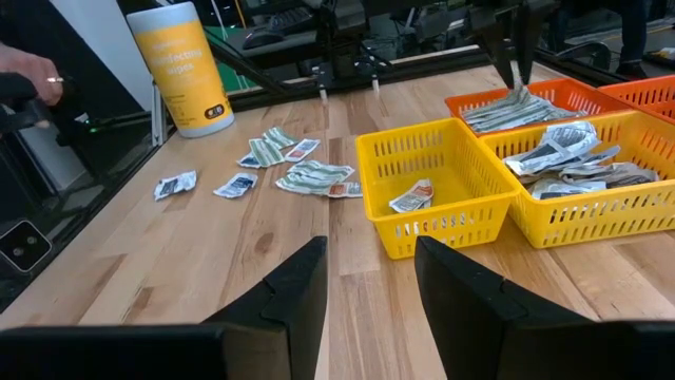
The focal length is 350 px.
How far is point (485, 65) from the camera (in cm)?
68.6
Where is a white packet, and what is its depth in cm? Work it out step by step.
Position in the image: (179, 184)
Opposite edges: (154, 191), (196, 178)
Apparent size = sqrt((196 - 154)^2 + (191 - 178)^2) = 44 px
Physical size: about 5.9 cm
Distance from the camera = focal length * physical size / apparent size = 350 * 5.9 / 44 = 46.9 cm
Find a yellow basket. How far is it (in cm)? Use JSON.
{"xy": [435, 151], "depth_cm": 38.0}
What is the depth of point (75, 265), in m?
0.37
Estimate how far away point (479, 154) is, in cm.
30.7
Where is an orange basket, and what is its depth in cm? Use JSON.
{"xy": [571, 94], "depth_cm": 39.9}
